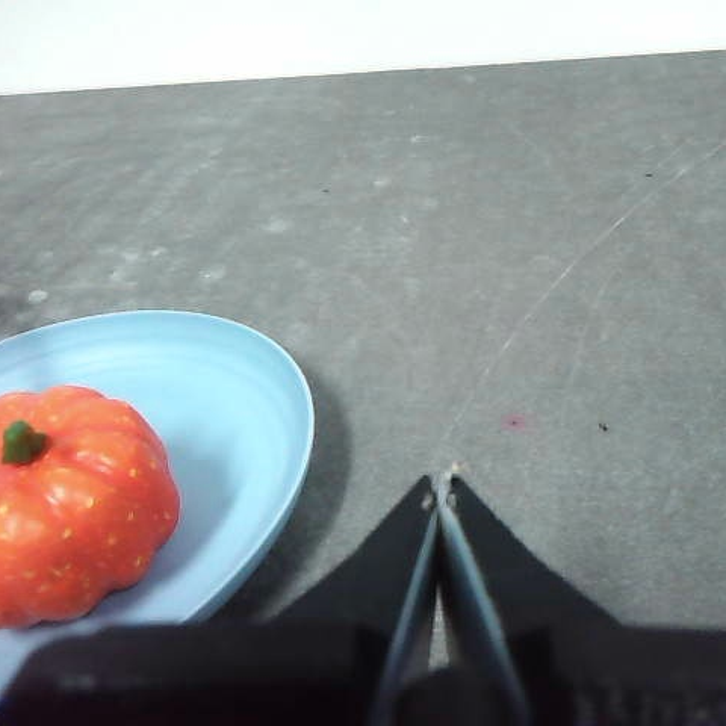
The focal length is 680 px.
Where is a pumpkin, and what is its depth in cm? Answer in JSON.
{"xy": [53, 502], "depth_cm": 20.0}
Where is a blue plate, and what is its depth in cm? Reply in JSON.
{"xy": [247, 407], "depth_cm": 30.0}
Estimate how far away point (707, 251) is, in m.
0.379
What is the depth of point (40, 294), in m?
0.401
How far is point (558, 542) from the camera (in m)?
0.241
